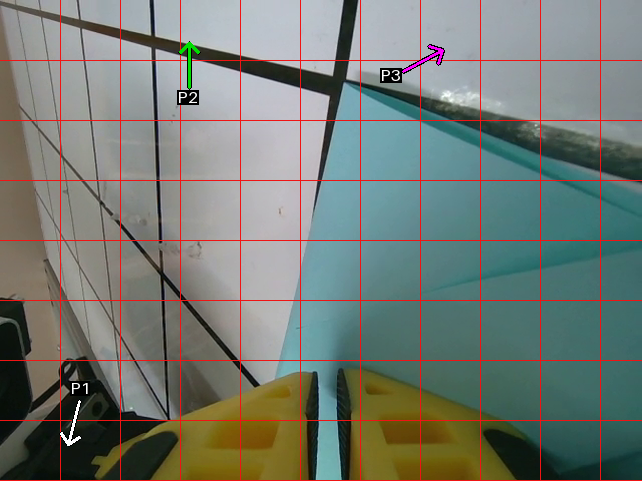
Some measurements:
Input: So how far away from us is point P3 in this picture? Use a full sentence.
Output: The distance from the camera to point P3 is 6.3 centimetres.
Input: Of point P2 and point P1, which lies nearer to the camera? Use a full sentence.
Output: Of point P2 and point P1, the camera is closer to point P2.
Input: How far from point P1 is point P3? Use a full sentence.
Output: The actual distance between point P3 and point P1 is close to 17.6 centimetres.
